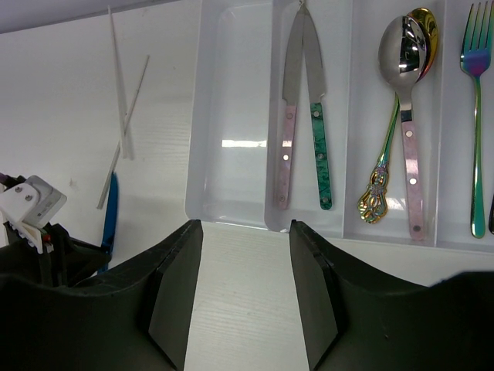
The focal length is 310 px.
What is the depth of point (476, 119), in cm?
28.2
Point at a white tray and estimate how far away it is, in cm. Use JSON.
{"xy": [231, 178], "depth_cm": 37.4}
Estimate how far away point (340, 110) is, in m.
0.328
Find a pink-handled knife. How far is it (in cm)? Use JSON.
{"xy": [287, 147], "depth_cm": 34.6}
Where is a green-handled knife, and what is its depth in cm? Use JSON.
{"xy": [318, 147], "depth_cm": 32.8}
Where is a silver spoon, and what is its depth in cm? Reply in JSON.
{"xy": [408, 154], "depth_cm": 29.5}
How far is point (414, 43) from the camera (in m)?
0.277
